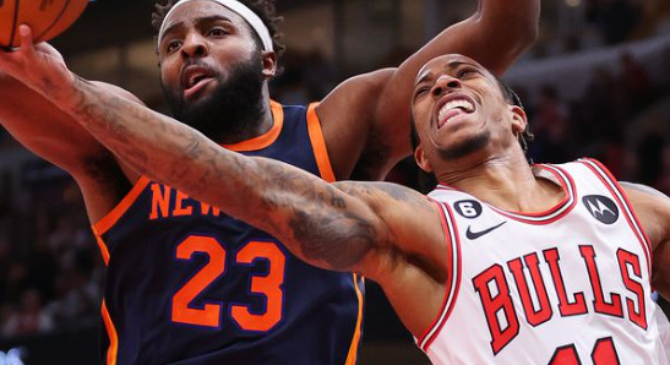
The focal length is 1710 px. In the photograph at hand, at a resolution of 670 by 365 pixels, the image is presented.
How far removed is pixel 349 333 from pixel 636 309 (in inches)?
35.4

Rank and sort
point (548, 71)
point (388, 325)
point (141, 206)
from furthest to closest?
point (548, 71) → point (388, 325) → point (141, 206)

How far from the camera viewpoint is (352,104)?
16.6 ft

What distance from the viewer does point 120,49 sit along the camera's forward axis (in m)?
26.9

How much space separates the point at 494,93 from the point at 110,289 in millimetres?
1200

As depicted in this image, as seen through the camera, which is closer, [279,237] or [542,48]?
[279,237]

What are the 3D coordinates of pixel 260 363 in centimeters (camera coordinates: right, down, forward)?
(-20, 48, 459)

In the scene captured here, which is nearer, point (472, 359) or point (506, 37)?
point (472, 359)

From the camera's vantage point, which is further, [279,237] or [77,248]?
[77,248]

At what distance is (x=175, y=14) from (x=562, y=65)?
16.5 meters

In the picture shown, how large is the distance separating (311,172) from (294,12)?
20991mm

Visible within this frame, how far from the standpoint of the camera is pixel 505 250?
13.9ft

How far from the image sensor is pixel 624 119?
1858cm

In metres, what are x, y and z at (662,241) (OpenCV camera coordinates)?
(0.87, 0.16, 4.55)

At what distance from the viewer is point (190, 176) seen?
4025 millimetres

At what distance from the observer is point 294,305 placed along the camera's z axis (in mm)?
4682

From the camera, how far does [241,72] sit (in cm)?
489

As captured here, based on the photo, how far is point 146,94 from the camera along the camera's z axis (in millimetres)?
26150

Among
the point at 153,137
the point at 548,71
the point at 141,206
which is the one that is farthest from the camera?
the point at 548,71

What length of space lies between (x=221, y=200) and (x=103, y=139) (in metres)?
0.31

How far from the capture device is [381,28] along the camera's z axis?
985 inches

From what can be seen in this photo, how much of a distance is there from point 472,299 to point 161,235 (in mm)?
1000

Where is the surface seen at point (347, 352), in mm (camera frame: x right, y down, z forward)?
(34, 472, 4787)
